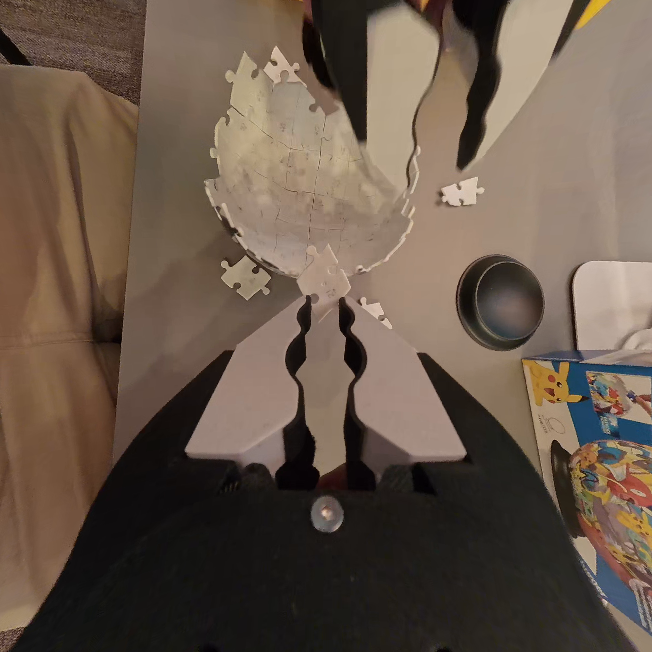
Estimate the camera's range to the spot at (246, 297). In inches, please. 8.5 in
the depth at the spot at (15, 563)? In inches, please. 7.5 in
If I'm looking through this camera, how far away is the spot at (240, 114)? In inches, please. 6.6 in
Tell me the distance from the camera to the spot at (152, 138). In inches, please. 8.3 in
Depth of the spot at (638, 6) from the viewer? In inches, please. 12.5 in
What's the extra depth of the spot at (517, 243) beyond the spot at (166, 246)? In inches, please. 2.3 in
